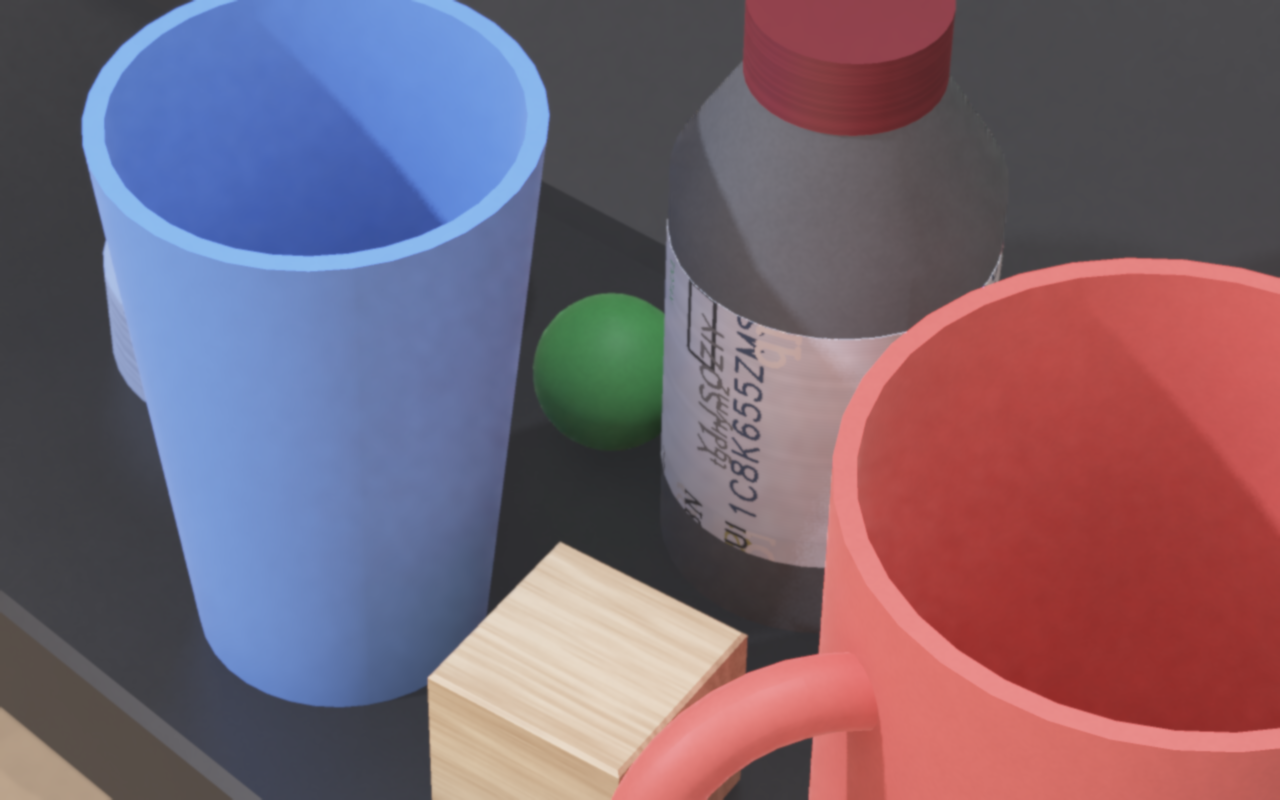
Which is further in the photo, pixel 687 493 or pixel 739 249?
pixel 687 493

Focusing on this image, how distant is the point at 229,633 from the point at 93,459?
0.056 metres

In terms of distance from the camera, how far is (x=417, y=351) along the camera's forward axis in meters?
0.517

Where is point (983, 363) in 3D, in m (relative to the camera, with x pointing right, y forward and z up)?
(0.046, 0.500, 0.005)

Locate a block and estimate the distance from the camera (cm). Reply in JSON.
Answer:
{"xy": [571, 684], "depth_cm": 53.3}

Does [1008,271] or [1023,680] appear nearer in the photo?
[1023,680]

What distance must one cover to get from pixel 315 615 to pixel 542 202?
125 millimetres

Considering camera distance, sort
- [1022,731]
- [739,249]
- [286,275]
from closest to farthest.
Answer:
[1022,731]
[286,275]
[739,249]

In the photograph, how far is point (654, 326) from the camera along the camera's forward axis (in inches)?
23.70

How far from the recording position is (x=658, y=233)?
644 millimetres

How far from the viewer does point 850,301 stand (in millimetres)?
538

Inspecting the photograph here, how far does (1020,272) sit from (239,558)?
15.9 cm

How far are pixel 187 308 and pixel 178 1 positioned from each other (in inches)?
7.66

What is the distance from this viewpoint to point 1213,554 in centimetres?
53.1

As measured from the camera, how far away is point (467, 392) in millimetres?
531

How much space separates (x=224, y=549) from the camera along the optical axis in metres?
0.552

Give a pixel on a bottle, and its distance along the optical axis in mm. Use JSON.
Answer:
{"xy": [807, 275], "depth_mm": 536}

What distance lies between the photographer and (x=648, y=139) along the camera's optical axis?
26.09 inches

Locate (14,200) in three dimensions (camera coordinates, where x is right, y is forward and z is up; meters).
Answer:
(-0.111, 0.659, 0.035)
